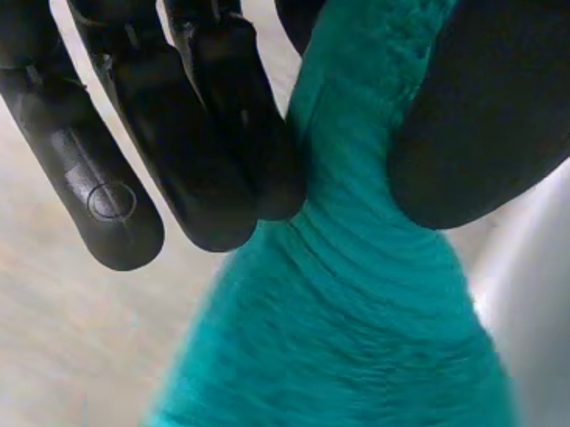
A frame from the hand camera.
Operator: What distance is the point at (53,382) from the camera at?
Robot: 22.8 inches
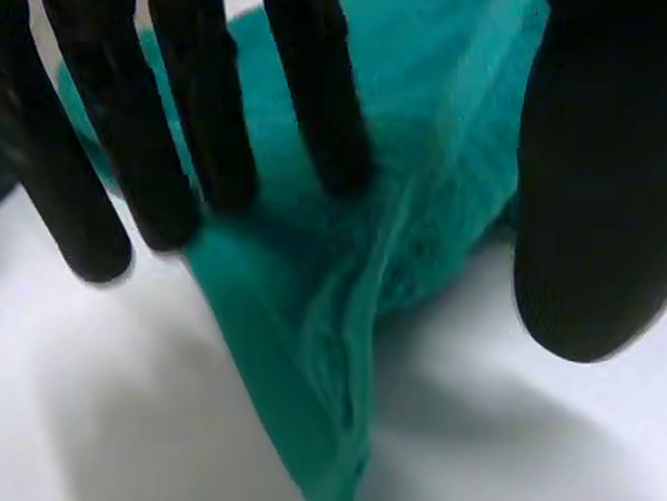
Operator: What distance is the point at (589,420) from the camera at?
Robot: 5.1 inches
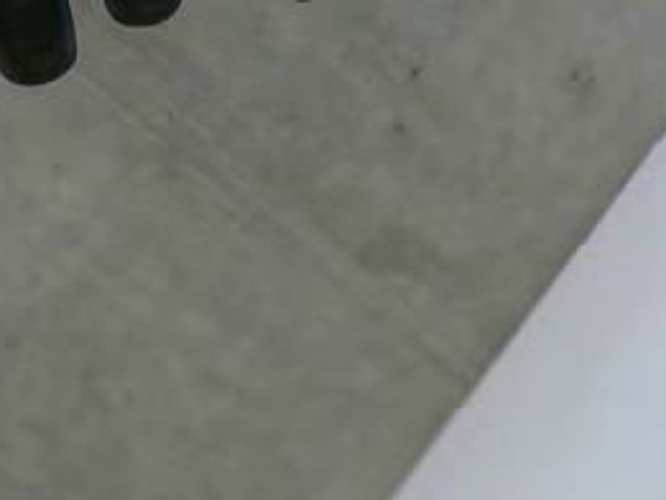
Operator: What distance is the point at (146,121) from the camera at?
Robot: 26.2 inches
